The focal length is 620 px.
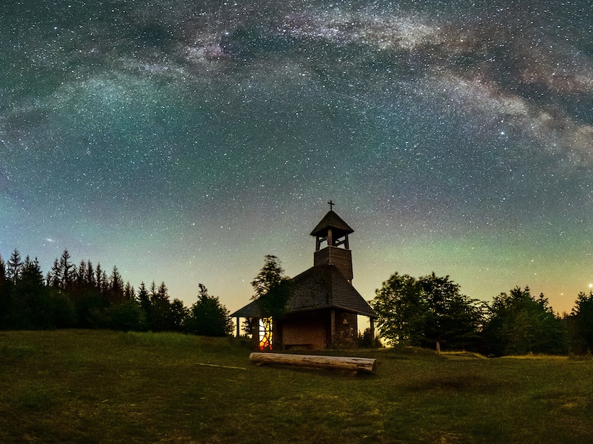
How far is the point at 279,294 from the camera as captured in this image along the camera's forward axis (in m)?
41.7

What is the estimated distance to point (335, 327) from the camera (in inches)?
1722

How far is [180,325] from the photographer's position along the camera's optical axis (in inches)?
1979

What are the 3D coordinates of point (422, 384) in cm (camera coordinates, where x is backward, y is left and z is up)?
(-2248, -460, -596)

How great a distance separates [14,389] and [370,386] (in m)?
11.9

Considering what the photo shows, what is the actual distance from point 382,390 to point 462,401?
3224 mm

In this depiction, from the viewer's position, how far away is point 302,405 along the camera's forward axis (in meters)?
19.3

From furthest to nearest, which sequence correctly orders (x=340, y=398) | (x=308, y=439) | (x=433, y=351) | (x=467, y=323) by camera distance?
(x=467, y=323), (x=433, y=351), (x=340, y=398), (x=308, y=439)

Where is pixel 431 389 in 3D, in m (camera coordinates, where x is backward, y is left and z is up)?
(-21.65, -4.75, -5.93)

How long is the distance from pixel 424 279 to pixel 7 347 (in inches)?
1425

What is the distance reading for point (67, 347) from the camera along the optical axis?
106ft

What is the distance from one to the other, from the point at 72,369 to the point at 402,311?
113 ft

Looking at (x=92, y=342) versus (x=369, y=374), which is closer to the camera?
(x=369, y=374)

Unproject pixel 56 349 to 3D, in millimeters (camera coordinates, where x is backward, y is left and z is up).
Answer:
(-30533, 11568, -6261)

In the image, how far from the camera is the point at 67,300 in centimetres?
5016

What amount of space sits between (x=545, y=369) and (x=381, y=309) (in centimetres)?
3112

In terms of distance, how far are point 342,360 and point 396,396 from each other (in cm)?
549

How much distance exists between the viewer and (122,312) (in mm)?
48885

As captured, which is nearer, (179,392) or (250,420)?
(250,420)

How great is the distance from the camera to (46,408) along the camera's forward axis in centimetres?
1746

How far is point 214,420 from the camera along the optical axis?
57.1 ft

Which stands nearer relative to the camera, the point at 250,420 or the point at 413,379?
the point at 250,420

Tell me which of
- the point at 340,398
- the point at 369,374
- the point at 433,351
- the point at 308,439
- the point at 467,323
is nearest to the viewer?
the point at 308,439
